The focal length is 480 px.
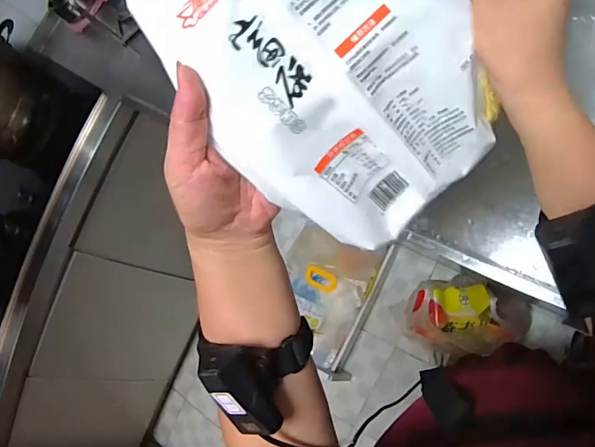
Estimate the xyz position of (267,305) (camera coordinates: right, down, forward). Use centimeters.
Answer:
(-2.0, 5.5, 32.0)

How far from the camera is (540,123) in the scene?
9.61 inches

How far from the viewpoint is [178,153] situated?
257mm

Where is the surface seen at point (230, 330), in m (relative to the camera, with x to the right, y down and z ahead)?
(-0.047, 0.074, 0.323)

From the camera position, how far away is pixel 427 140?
305 millimetres

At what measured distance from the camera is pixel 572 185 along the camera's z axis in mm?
249

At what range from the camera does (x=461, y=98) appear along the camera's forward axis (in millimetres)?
288

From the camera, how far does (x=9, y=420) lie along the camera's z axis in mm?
1143

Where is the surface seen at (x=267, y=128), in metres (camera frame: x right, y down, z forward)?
(-0.017, -0.053, 0.266)

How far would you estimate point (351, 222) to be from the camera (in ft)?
1.029

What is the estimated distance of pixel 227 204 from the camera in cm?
28.3

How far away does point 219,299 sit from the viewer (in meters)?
0.321
